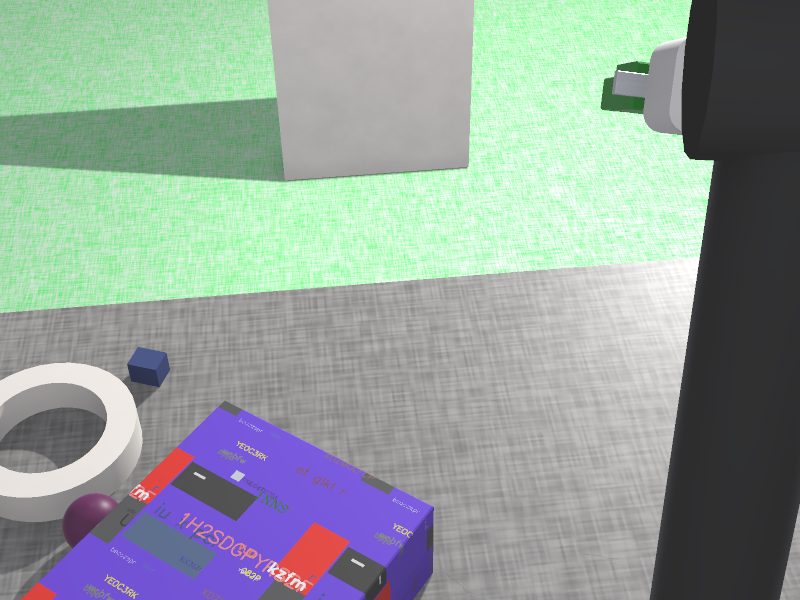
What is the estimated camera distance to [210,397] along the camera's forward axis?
0.784 metres

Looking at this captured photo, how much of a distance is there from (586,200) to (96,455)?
58.55 inches

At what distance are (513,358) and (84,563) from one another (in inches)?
12.97

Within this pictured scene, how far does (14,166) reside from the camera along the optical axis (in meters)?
2.179

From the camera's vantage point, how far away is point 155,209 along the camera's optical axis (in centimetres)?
207.7

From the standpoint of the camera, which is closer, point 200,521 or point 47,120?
point 200,521

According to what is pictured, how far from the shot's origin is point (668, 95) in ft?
1.889

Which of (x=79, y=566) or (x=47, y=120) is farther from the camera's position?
(x=47, y=120)

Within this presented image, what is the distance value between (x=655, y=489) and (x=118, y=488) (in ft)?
1.100

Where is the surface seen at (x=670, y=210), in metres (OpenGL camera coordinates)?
(0.479, 0.159, -2.057)

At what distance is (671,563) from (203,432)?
1.193ft

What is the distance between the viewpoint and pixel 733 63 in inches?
11.25

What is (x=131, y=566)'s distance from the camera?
60.8cm

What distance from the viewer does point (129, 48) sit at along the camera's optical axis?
249.5 cm

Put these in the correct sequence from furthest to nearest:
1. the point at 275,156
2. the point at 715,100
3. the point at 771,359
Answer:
the point at 275,156, the point at 771,359, the point at 715,100

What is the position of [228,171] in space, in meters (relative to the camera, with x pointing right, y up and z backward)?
(-0.319, 0.239, -2.159)

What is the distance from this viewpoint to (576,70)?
2407 mm
